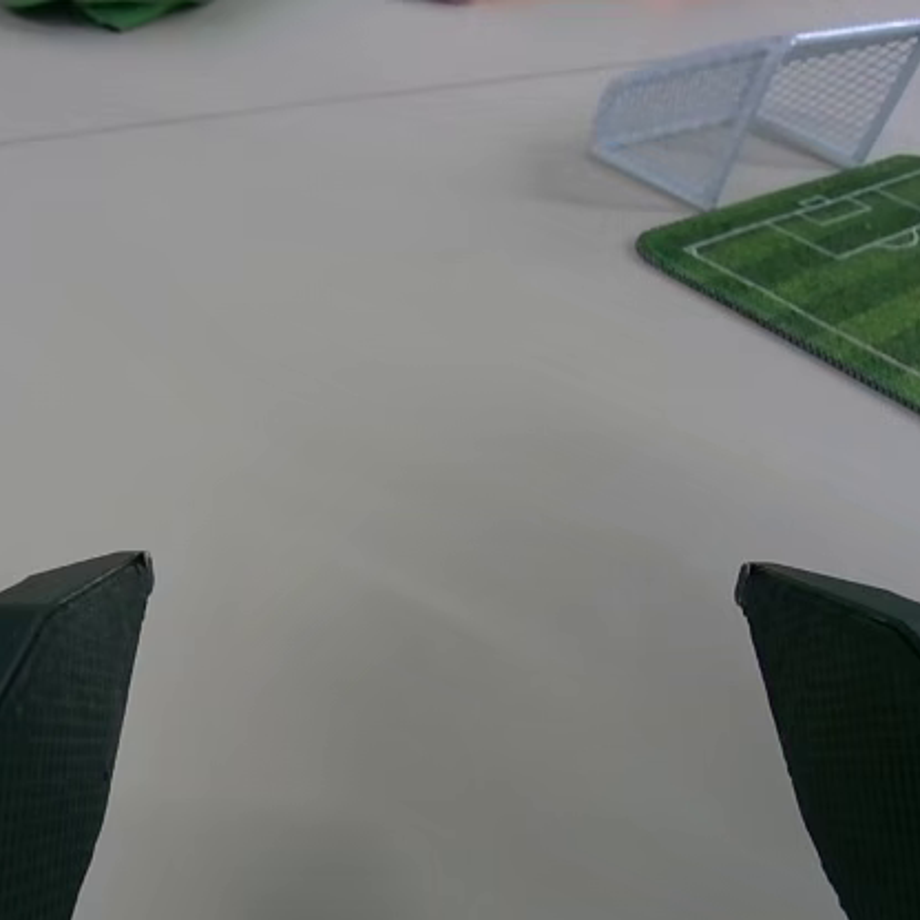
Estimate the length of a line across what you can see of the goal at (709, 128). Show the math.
Real span: about 12.6 cm
Opposite edges: (599, 156), (910, 79)
Span in the image = sqrt((910 - 599)^2 + (156 - 79)^2) = 320 px
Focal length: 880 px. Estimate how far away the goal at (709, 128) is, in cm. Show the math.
Depth = focal length * real span / span in the image = 880 * 12.6 / 320 = 34.6 cm
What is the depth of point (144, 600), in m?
0.10
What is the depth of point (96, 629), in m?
0.08
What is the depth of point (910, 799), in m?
0.07
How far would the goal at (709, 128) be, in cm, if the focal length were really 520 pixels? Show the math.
Depth = focal length * real span / span in the image = 520 * 12.6 / 320 = 20.5 cm
